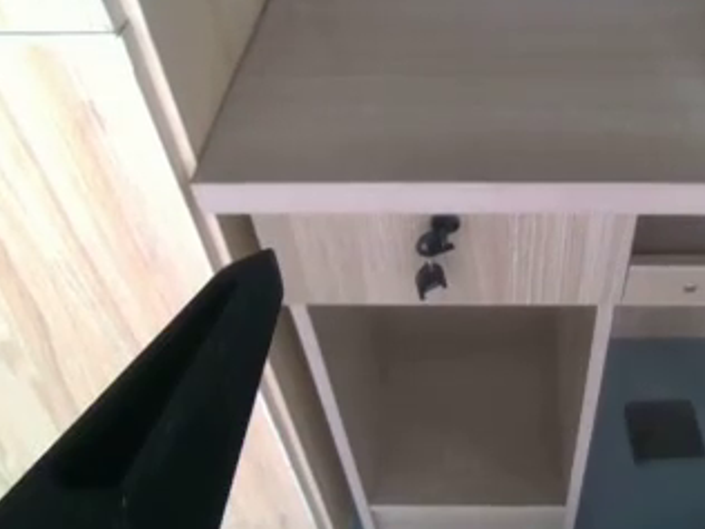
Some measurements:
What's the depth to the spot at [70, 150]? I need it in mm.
It's roughly 505 mm from the lens.

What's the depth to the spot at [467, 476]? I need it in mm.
It's roughly 921 mm from the lens.

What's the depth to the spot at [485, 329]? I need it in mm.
It's roughly 1062 mm from the lens.

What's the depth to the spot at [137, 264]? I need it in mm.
It's roughly 573 mm from the lens.

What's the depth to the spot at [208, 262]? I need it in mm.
It's roughly 562 mm from the lens.

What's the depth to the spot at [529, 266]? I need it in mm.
It's roughly 548 mm from the lens.

